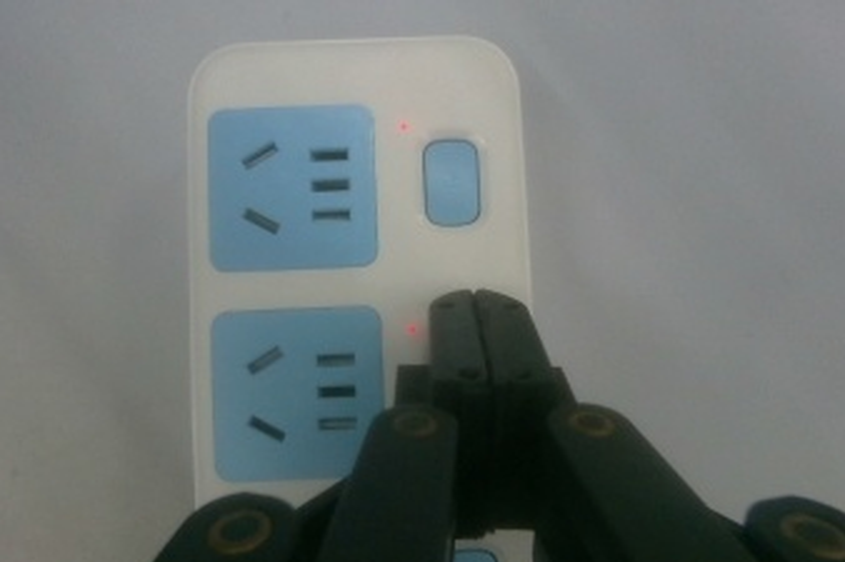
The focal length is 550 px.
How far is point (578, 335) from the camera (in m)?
0.14
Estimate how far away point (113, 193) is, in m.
0.14
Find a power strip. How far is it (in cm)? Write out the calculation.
Pixel: (361, 216)
Edges: (192, 273), (529, 268)
Apparent span = sqrt((529 - 192)^2 + (273 - 268)^2) = 337 px
True span ≈ 6.9 cm
Depth = focal length * true span / apparent span = 550 * 6.9 / 337 = 11.3 cm
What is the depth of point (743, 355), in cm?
14.1
